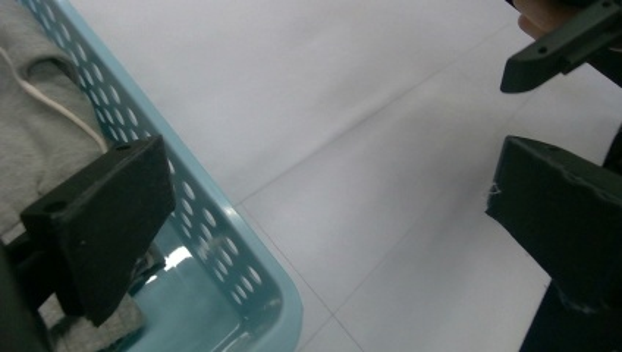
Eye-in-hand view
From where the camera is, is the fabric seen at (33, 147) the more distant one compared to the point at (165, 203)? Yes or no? Yes
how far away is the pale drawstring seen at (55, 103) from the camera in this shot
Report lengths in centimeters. I'd estimate 14.8 centimeters.
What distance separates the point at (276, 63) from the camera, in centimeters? 28.6 centimeters.
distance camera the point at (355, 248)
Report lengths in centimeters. Roughly 22.1 centimeters.
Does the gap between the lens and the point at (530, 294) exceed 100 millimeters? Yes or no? Yes
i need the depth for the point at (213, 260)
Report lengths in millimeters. The depth is 158 millimeters.
